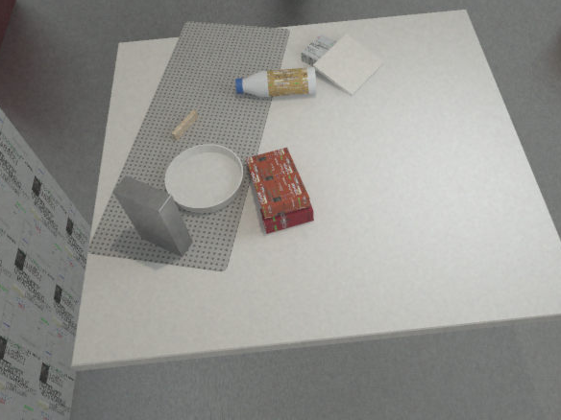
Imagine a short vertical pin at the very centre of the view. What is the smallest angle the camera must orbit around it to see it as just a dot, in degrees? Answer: 32
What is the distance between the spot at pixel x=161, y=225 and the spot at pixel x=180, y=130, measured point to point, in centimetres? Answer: 26.8
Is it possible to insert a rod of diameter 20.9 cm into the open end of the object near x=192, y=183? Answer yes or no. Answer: No.
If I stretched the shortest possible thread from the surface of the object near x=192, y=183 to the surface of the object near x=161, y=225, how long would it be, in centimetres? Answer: 4.3
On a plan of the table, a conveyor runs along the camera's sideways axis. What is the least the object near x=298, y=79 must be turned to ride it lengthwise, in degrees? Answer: 2
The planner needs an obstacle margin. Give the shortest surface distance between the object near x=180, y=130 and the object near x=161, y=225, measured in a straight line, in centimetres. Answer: 18.1
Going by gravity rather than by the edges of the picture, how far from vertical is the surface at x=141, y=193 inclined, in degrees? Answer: 90
